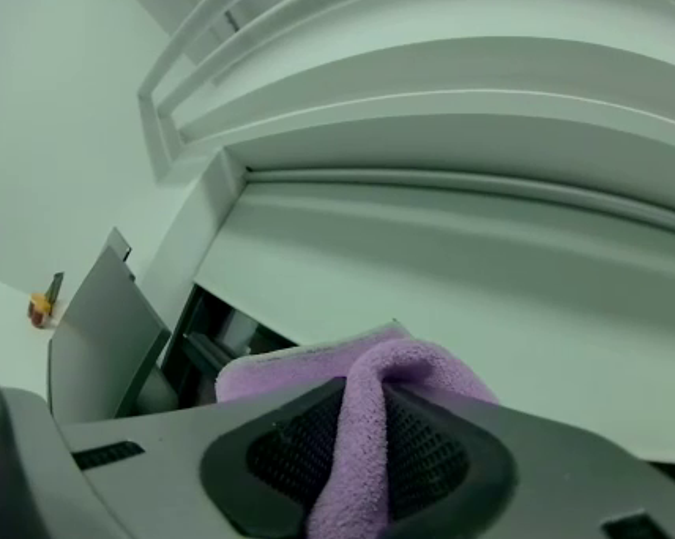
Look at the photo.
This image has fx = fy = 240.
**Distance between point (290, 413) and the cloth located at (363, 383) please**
3.7 centimeters

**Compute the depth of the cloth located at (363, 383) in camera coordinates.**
10.2 centimeters

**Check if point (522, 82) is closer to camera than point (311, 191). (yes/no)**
yes

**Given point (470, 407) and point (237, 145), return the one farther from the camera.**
point (237, 145)

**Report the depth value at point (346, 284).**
68.4 centimeters

